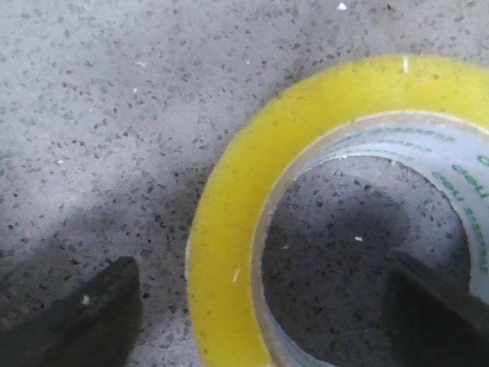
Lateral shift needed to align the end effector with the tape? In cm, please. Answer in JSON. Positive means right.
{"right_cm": 4.5}
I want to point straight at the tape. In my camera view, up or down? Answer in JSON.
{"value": "up"}
